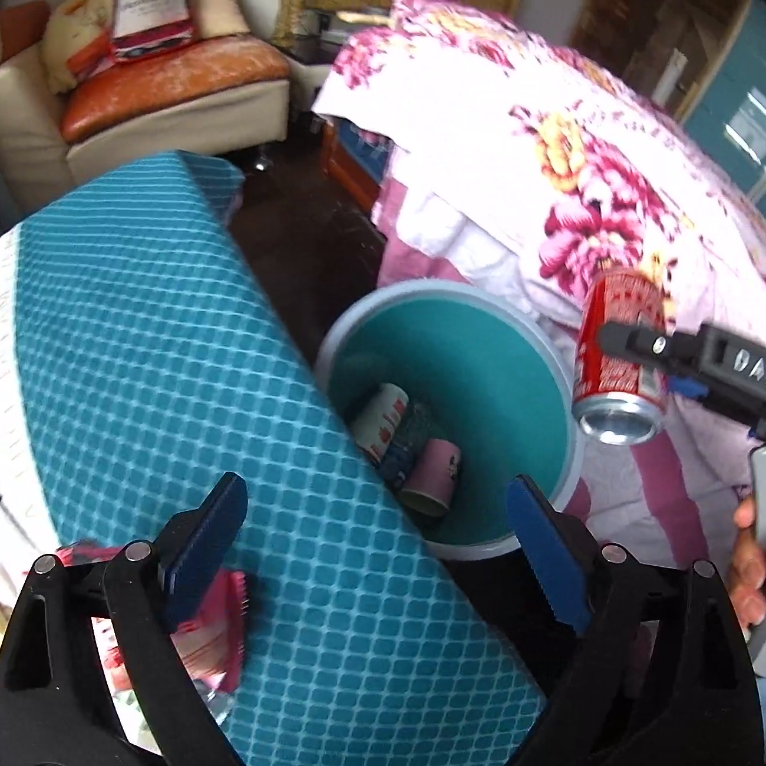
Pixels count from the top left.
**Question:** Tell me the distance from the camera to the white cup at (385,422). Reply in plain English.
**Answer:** Roughly 16.8 inches from the viewpoint.

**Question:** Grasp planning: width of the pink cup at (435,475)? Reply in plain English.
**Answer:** About 2.4 inches across.

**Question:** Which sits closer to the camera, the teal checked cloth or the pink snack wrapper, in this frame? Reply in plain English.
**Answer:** Should be the pink snack wrapper.

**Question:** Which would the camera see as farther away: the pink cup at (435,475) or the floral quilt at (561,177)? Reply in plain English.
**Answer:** That would be the pink cup.

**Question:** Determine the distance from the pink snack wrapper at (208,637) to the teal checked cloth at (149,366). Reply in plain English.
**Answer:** Close to 6.1 inches.

